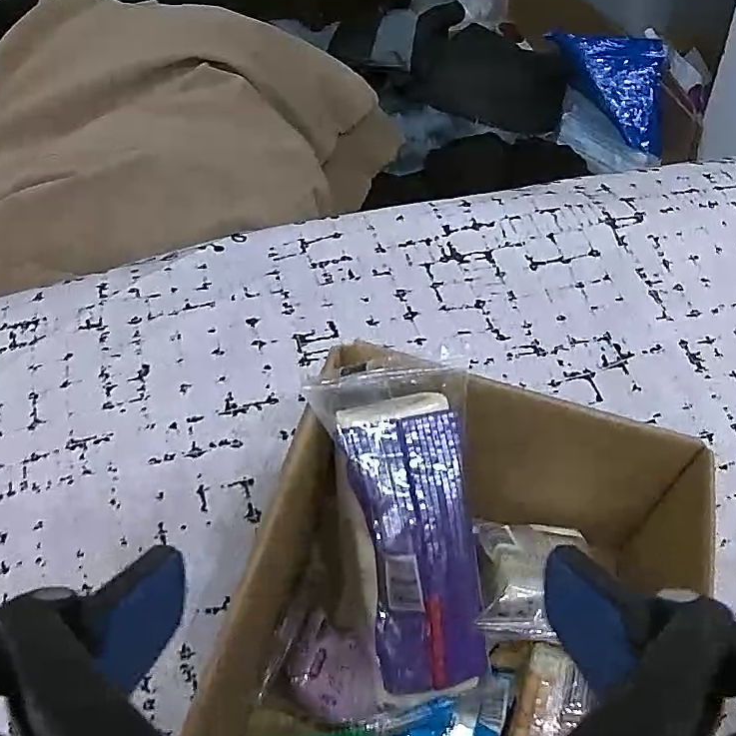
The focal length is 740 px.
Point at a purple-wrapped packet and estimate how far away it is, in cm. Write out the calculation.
Location: (403, 446)
Edges: (375, 551), (471, 534)
Apparent span = √((471 − 375)² + (551 − 534)²) = 97 px
Physical span ≈ 3.6 cm
Depth = focal length × physical span ÷ apparent span = 740 × 3.6 ÷ 97 = 27.5 cm
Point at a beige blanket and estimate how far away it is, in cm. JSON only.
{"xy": [121, 131], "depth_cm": 62.3}
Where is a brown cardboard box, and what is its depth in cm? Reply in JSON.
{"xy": [548, 460], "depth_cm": 30.2}
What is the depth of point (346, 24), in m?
1.332
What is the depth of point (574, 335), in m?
0.428
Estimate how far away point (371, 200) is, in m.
1.050
